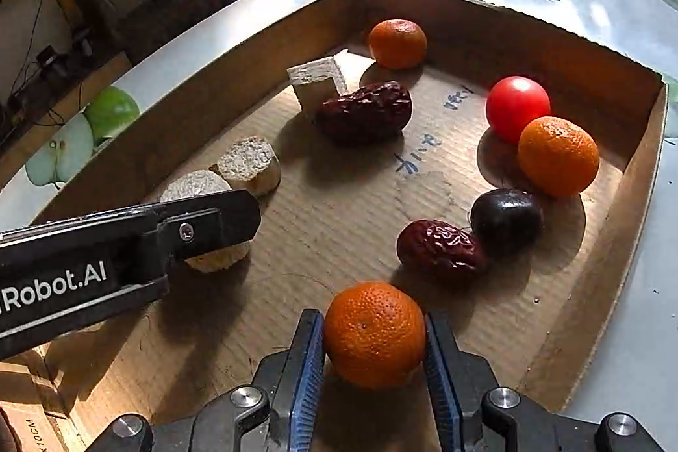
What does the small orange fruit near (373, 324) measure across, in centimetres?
2.9 centimetres
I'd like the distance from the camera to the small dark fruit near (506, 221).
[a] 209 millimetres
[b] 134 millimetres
b
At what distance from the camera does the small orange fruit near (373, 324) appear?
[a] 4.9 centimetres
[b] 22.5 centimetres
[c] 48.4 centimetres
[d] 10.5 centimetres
d
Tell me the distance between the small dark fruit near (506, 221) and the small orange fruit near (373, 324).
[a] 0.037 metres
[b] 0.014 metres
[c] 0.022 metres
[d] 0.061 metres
d
